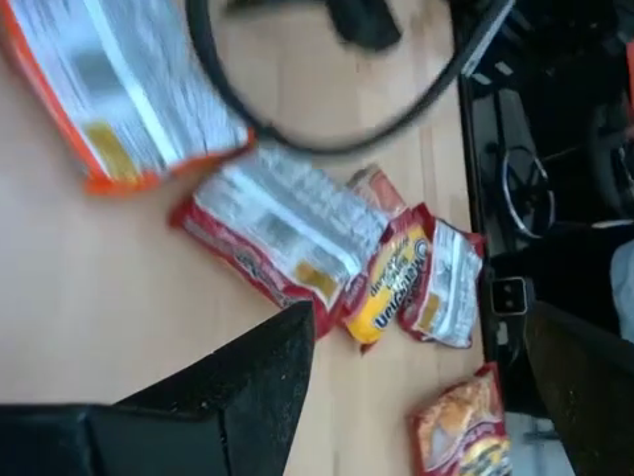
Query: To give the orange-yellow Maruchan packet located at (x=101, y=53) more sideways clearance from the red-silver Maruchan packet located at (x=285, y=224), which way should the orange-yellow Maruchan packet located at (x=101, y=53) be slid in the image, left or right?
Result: left
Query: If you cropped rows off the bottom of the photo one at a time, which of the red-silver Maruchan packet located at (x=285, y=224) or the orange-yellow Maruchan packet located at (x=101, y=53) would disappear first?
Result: the red-silver Maruchan packet
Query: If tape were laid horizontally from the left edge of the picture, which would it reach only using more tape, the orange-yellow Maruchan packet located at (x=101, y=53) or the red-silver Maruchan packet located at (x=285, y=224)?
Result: the red-silver Maruchan packet
